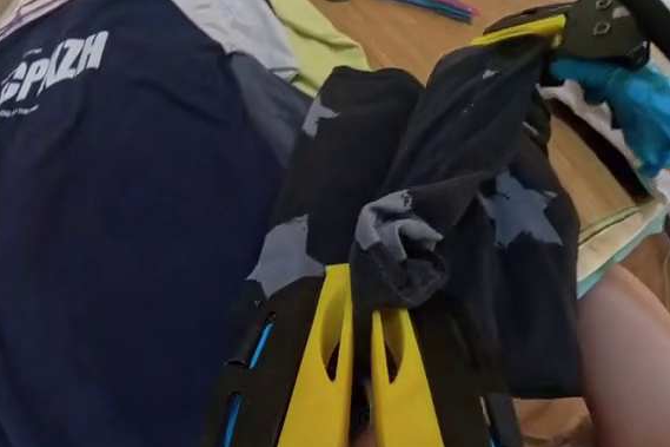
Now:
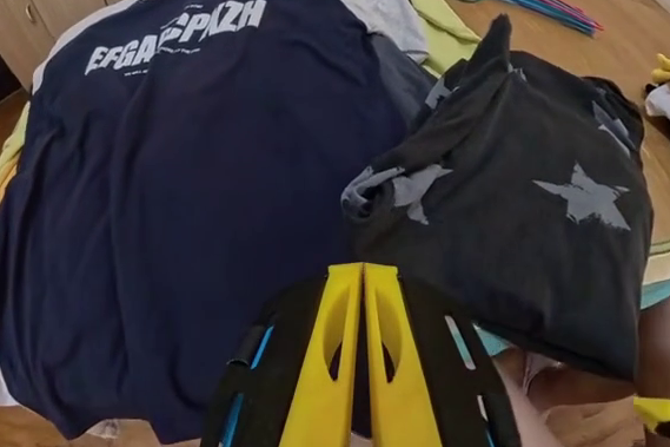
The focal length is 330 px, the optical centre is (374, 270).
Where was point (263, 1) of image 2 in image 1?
[105, 34]
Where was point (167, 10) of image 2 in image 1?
[10, 59]
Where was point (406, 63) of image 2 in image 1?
[274, 83]
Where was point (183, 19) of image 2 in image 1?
[20, 70]
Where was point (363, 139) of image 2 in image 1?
[230, 192]
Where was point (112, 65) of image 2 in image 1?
out of view
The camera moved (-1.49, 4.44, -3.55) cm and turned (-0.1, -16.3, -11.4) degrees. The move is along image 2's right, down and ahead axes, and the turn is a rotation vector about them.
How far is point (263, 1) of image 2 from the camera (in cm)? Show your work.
In image 1: (105, 34)
Lens distortion: too large to triangulate
Depth by eye ≈ 31.7 cm
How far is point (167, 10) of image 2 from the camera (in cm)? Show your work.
In image 1: (10, 59)
Lens distortion: too large to triangulate
Depth by eye ≈ 33.4 cm
